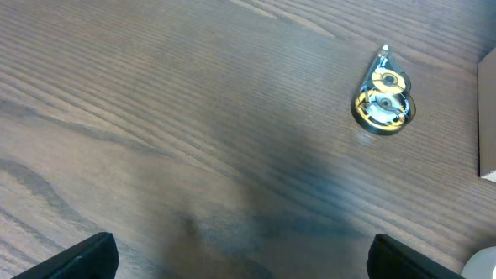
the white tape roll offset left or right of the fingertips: 142 mm to the right
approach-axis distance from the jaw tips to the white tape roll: 40 mm
